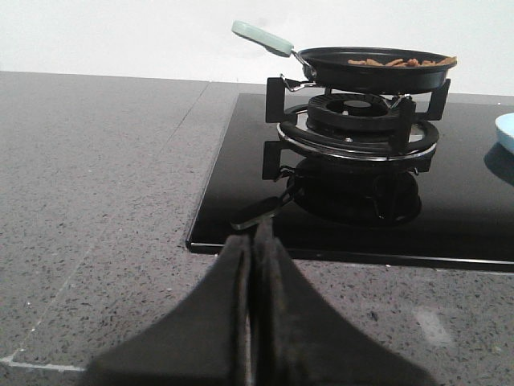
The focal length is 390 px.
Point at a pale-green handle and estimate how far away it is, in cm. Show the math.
Position in the image: (275, 44)
Opposite edges: (232, 25), (291, 52)
Size in the image = √((291 − 232)² + (52 − 25)²) = 65 px
Real size ≈ 6.3 cm
Depth = focal length × real size ÷ size in the image = 390 × 6.3 ÷ 65 = 37.8 cm
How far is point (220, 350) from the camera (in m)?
0.060
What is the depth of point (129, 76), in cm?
72.0
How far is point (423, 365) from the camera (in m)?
0.180
